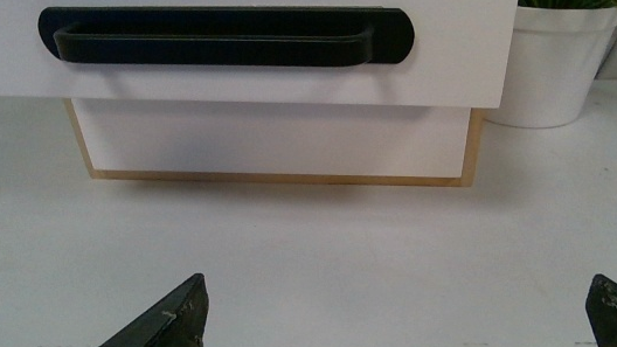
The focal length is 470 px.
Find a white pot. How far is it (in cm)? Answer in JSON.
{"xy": [557, 47], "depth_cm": 46.1}
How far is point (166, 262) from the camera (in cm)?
33.1
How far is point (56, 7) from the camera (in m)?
0.254
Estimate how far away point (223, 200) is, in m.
0.396
